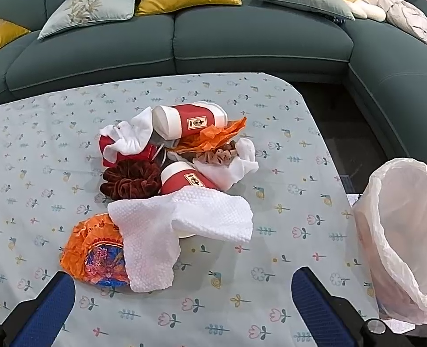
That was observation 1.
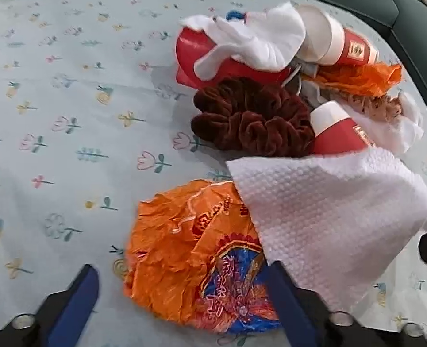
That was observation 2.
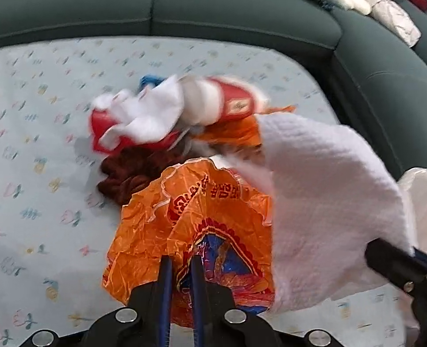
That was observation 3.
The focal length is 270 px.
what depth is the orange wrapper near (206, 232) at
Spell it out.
fourteen centimetres
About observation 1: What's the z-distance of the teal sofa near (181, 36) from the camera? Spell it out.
eighty-seven centimetres
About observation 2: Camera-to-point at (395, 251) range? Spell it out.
twelve centimetres
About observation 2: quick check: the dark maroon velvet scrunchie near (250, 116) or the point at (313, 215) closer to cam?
the point at (313, 215)
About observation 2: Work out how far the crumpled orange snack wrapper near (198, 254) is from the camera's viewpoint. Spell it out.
fourteen centimetres
